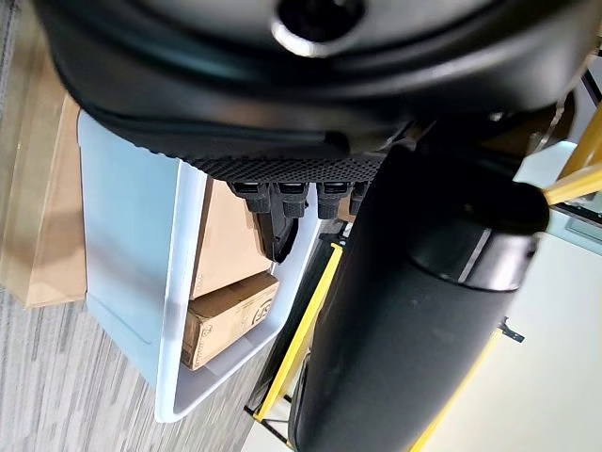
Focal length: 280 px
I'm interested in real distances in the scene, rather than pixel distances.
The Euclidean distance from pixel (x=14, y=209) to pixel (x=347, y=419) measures 64 cm.
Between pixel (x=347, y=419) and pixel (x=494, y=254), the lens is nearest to pixel (x=494, y=254).
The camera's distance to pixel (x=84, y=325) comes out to 78 cm.
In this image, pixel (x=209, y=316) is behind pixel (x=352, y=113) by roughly 49 cm.
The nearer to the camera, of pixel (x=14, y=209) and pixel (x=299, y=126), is pixel (x=299, y=126).
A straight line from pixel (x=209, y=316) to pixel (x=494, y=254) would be 56 cm long.
